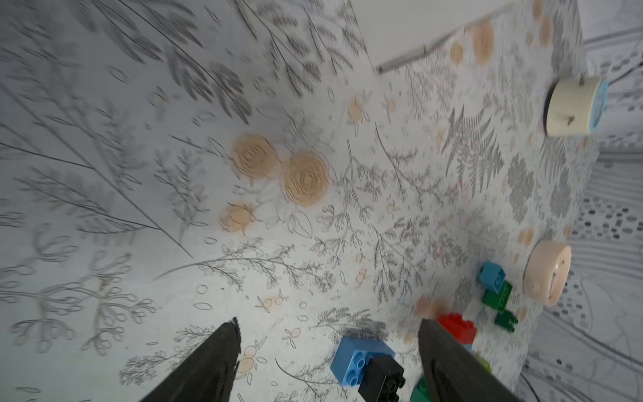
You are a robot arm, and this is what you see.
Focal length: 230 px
Which way should the gripper move sideways to line up with the green brick seen at (496, 300), left or right? -> right
Direction check: does moving the green brick seen at (496, 300) to the light blue brick seen at (356, 350) mean going left or right in the image? -> left
How does the green brick seen at (496, 300) compare with the light blue brick seen at (356, 350) in distance from the camera? Answer closer or farther. -> farther
So the gripper's too close to the light blue brick seen at (356, 350) — which way should it move in the image, up or down? -> up
